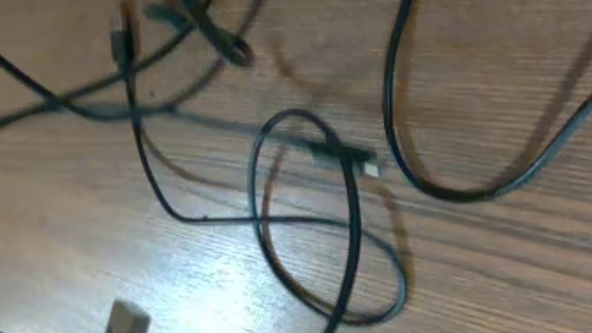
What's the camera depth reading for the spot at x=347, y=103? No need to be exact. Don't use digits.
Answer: Two hundred fifty millimetres.
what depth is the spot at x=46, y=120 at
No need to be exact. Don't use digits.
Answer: Four hundred millimetres.
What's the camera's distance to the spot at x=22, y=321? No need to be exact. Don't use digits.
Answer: Four hundred ninety-four millimetres.
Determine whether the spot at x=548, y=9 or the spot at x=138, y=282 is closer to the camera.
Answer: The spot at x=548, y=9.
